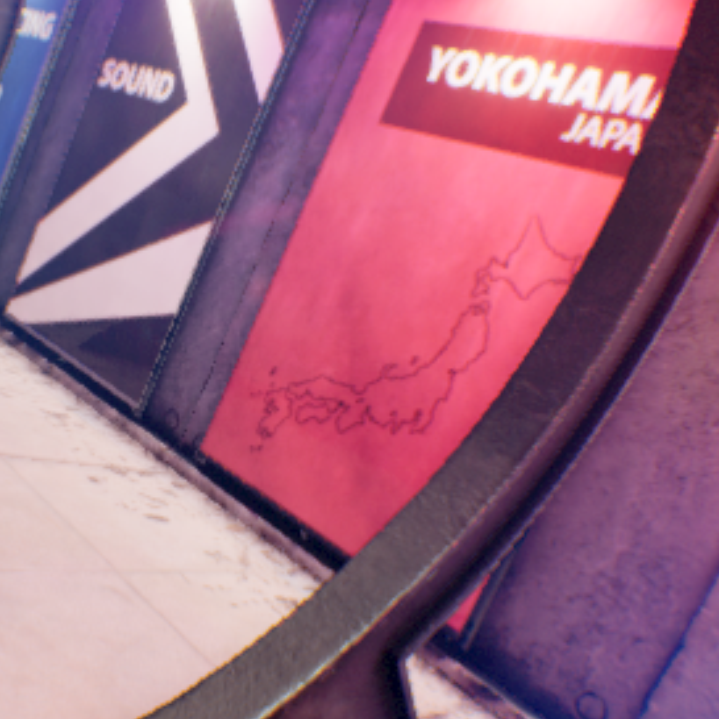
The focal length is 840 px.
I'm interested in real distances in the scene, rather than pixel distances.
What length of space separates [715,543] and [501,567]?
1159 mm

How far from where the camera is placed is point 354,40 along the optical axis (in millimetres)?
7095

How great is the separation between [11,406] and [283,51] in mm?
3853

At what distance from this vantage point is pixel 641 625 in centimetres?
520

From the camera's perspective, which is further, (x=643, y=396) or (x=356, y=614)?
(x=643, y=396)

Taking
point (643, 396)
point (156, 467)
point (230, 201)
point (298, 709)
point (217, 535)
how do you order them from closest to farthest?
point (298, 709)
point (643, 396)
point (217, 535)
point (156, 467)
point (230, 201)

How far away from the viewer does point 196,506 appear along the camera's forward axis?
648 cm

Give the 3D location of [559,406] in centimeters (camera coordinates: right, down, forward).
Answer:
(82, 21, 397)

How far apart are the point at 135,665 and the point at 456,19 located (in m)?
4.97

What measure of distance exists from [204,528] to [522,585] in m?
2.19

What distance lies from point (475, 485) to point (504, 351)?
80.1 inches

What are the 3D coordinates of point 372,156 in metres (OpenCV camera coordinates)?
(0.04, -1.54, 6.60)

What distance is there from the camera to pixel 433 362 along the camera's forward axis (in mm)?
6015

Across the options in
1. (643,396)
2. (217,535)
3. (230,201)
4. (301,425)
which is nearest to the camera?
(643,396)

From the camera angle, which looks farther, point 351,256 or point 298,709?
point 351,256

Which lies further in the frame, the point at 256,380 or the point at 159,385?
the point at 159,385

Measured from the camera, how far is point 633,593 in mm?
5255

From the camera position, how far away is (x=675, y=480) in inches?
207

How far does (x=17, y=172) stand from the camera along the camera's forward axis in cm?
960

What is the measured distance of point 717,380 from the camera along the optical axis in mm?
5244

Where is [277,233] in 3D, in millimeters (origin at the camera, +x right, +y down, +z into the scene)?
(-740, -1068, 7171)

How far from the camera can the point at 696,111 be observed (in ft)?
13.3

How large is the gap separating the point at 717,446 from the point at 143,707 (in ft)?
11.2
